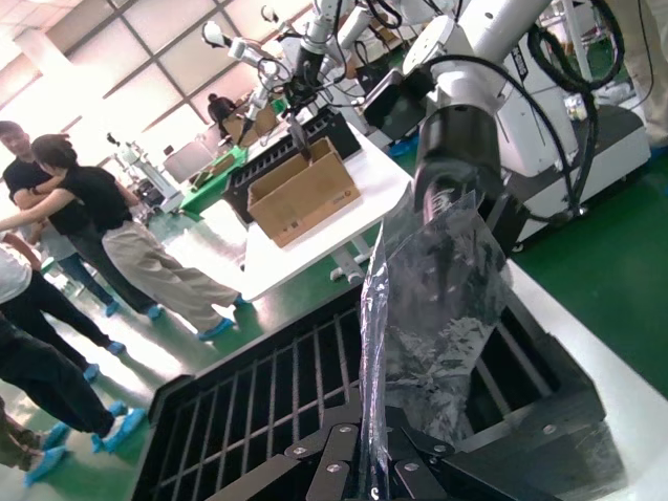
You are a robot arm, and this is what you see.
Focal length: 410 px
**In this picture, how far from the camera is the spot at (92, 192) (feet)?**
8.2

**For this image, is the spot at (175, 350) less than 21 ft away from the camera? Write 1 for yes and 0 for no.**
1

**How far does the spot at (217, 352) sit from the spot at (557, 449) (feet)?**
8.1

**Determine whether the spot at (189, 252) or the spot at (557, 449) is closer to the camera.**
spot at (557, 449)

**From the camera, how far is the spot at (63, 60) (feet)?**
19.9

